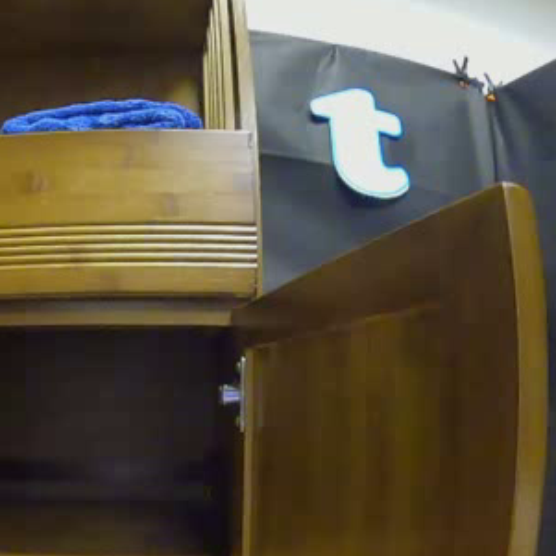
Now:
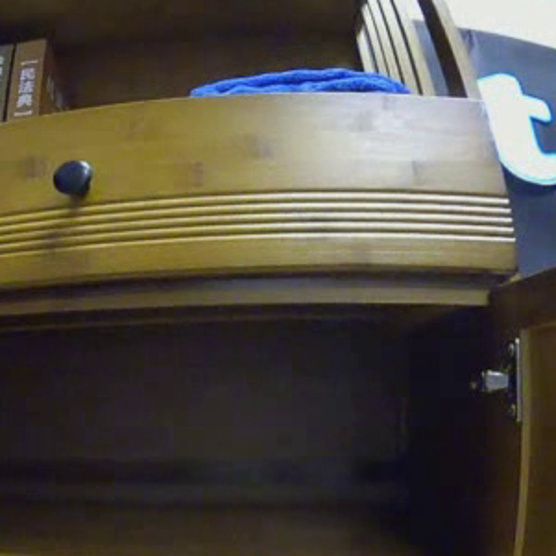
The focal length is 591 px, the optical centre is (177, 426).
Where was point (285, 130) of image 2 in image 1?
[60, 167]
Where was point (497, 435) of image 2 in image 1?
[238, 441]
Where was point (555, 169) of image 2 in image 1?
[397, 182]
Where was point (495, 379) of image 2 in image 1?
[229, 393]
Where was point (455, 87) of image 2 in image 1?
[237, 119]
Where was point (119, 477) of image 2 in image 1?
out of view
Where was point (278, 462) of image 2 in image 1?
[91, 462]
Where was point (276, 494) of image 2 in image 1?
[89, 491]
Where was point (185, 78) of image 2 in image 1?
[32, 95]
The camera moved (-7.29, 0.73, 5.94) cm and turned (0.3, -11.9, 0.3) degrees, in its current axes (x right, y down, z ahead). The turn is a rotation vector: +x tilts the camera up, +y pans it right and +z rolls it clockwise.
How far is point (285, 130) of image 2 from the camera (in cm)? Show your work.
Same point in image 1: (60, 167)
Lens distortion: too large to triangulate
Depth: about 32.8 cm
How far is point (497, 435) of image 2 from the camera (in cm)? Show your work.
Same point in image 1: (238, 441)
Lens distortion: too large to triangulate
Depth: about 32.8 cm
